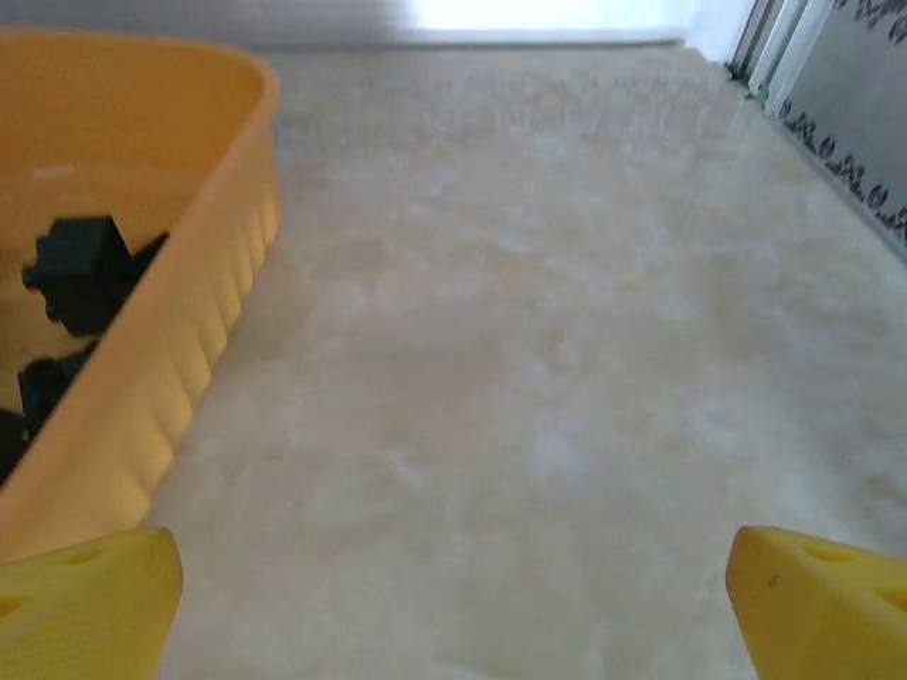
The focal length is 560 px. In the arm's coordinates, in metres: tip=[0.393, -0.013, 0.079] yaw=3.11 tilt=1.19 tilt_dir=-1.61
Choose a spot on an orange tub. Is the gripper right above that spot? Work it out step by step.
Orange tub: at (143, 131)
Going straight down, the gripper lands at: (450, 661)
Error right in the image ≈ -0.141 m
Error up in the image ≈ 0.205 m
Image right, in the arm's axes = (cos(yaw), sin(yaw)) = (cos(3.11), sin(3.11)) = (-1.000, 0.032)
Image up, in the arm's axes = (-sin(yaw), cos(yaw)) = (-0.032, -1.000)
Move = error right · image right + error up · image up = -0.141 · (-1.000, 0.032) + 0.205 · (-0.032, -1.000) = (0.134, -0.210) m
Goal = tip + move = (0.393, -0.013) + (0.134, -0.210) = (0.527, -0.223) m
Distance to move = √(0.134² + (-0.210)²) = 0.249 m
Lined up (within 0.02 m)? 0.249 ≥ 0.02, so no
